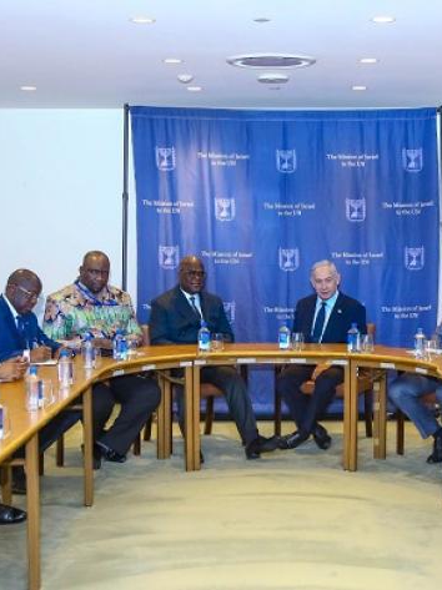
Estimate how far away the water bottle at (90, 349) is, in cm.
668.0
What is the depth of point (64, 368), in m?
5.973
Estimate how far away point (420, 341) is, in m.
7.348
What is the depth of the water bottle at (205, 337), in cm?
746.5
